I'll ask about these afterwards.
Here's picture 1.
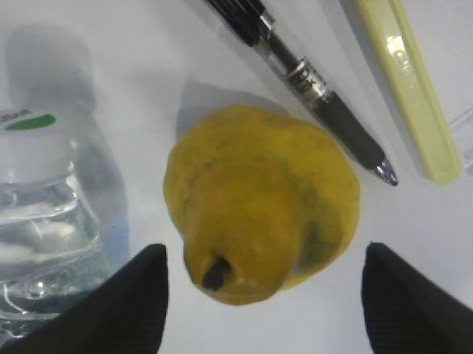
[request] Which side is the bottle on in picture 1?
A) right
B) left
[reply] B
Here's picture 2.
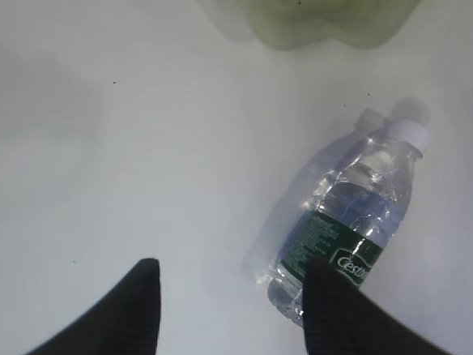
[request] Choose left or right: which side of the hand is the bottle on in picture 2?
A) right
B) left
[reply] A
